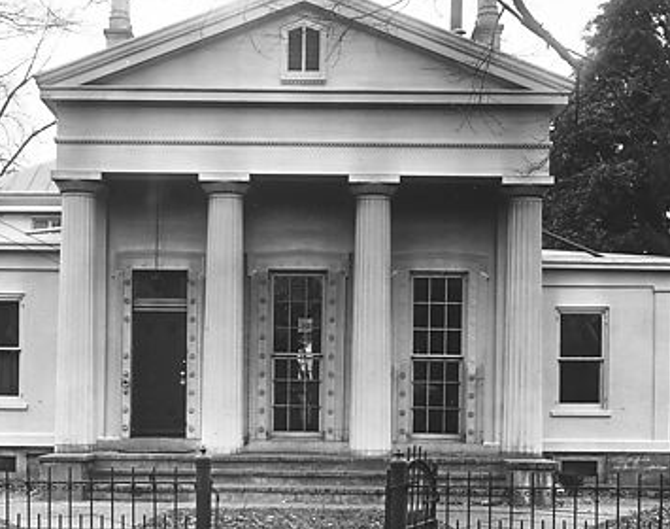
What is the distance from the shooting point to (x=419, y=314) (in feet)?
67.2

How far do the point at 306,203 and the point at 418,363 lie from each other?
3439mm

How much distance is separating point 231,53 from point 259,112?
112cm

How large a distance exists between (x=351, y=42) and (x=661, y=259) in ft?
22.1

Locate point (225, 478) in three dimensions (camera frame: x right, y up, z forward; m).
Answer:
(-1.74, -3.41, 18.27)

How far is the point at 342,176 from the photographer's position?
19149mm

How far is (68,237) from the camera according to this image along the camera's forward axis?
19.0 m

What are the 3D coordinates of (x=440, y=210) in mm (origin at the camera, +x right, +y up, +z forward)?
(1851, 944, 20473)

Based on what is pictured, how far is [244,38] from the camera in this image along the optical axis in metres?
19.2

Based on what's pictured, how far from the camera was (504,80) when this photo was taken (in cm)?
1922

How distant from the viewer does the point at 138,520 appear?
15641 millimetres

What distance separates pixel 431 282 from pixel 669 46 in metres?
16.3

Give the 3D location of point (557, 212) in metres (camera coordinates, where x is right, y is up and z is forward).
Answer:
(6.26, 1.46, 33.01)

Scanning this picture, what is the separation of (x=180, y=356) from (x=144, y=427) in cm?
140

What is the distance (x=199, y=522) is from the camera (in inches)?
435

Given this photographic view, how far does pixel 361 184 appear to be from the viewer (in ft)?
62.5

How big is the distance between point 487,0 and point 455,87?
11.1ft

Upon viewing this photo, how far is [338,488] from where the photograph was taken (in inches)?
711
